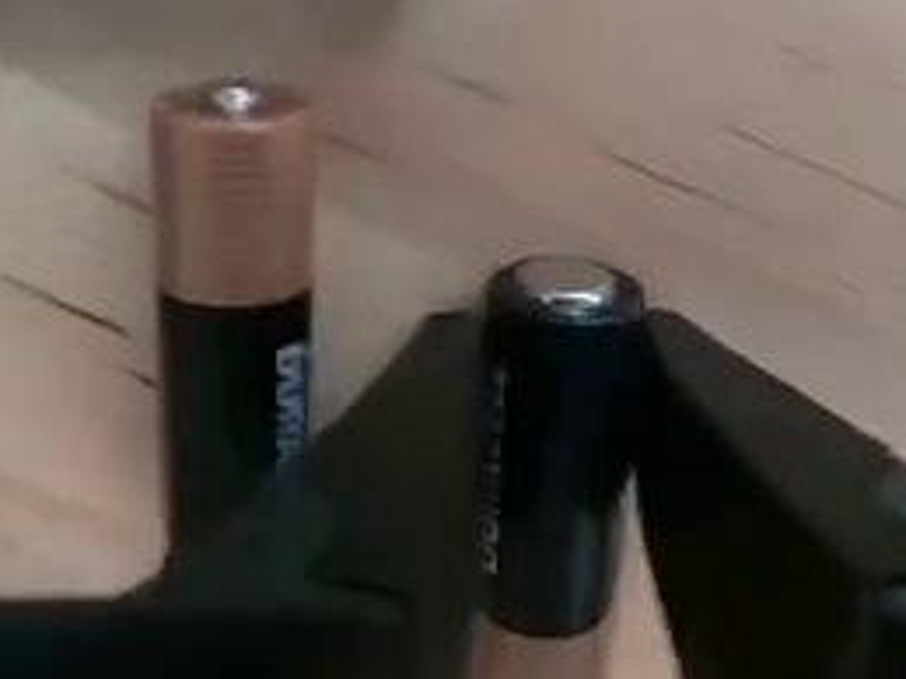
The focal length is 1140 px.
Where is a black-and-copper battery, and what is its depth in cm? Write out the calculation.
Pixel: (229, 127)
Opposite edges: (159, 315), (309, 315)
Span in pixels = 309 − 159 = 150 px
True span ≈ 1.1 cm
Distance = focal length × true span ÷ span in pixels = 1140 × 1.1 ÷ 150 = 8.4 cm
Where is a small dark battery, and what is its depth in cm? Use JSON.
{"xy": [564, 306], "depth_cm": 8.9}
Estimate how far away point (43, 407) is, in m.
0.100
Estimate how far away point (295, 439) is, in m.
0.091
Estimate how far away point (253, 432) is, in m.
0.089
